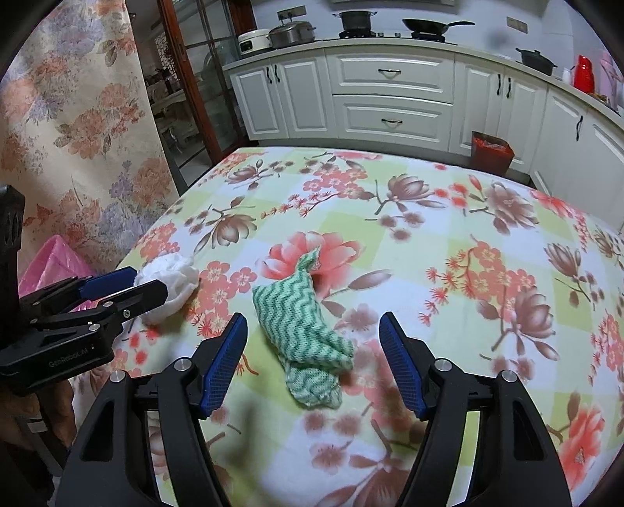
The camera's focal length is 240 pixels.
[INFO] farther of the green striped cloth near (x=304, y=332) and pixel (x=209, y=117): Pixel (x=209, y=117).
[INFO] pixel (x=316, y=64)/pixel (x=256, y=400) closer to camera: Pixel (x=256, y=400).
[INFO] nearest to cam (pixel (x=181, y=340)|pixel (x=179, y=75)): Pixel (x=181, y=340).
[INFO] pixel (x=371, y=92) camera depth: 115.1 cm.
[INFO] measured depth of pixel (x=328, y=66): 110.2 cm.
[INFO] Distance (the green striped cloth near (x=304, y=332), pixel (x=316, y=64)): 156.9 cm.
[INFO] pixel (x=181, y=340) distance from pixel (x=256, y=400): 8.1 cm.
